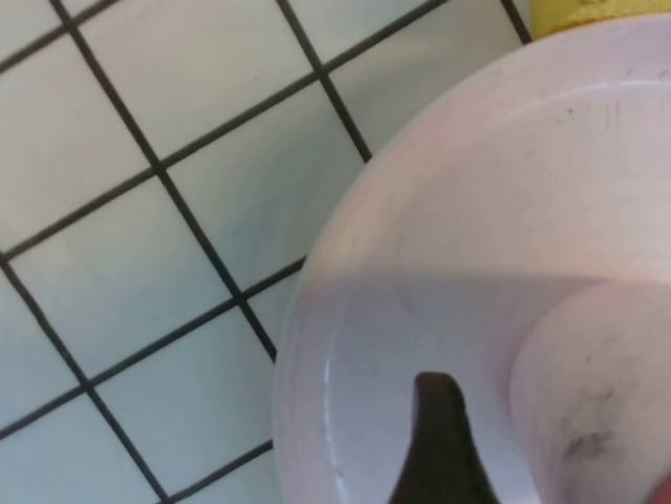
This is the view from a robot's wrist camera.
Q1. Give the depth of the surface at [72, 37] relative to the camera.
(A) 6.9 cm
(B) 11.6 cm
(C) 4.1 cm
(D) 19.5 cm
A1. D

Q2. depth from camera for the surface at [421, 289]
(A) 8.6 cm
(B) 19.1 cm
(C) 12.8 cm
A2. B

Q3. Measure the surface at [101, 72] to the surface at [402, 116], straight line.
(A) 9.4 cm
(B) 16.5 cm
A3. A

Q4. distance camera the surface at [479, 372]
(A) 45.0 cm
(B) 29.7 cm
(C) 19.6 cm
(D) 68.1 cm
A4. C

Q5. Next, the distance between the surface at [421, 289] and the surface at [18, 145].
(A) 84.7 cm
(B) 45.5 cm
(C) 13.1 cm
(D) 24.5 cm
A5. C

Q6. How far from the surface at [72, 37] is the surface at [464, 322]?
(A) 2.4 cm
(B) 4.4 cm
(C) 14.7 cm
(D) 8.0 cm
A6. C

